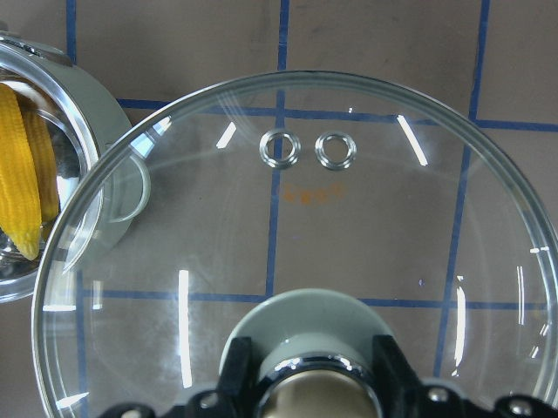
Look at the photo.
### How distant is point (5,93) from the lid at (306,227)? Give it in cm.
34.8 cm

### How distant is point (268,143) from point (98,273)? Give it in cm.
11.9 cm

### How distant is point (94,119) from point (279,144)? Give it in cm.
19.4 cm

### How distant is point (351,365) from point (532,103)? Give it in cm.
50.0 cm

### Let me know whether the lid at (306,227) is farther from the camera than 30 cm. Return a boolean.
True

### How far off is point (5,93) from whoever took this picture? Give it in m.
0.392 m

